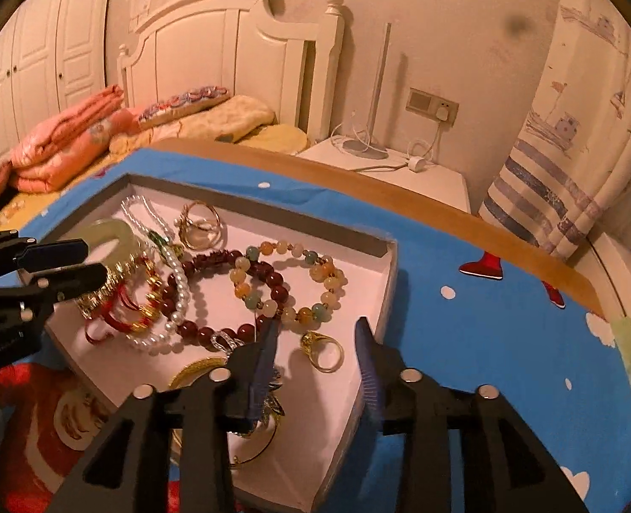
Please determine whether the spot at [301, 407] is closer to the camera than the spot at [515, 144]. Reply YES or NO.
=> YES
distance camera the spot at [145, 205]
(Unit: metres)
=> Around 0.229 metres.
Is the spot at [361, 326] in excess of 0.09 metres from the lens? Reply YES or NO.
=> YES
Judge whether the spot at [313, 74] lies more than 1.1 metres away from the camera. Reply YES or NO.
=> NO
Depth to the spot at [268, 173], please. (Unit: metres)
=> 0.285 metres.
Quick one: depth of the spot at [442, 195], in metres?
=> Roughly 0.644 metres.
